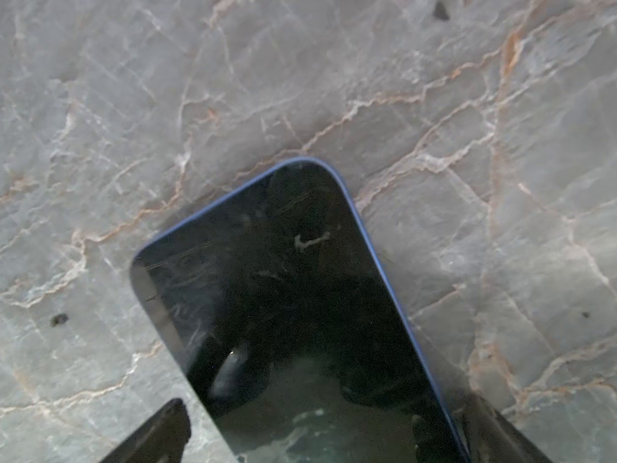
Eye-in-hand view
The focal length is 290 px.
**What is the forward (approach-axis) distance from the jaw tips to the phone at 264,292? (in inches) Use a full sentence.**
In the gripper's forward direction, the gap from the tips to the phone at 264,292 measures 0.5 inches.

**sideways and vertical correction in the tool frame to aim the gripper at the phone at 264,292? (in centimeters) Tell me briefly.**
You'd move 1.6 centimeters left and 3.6 centimeters up.

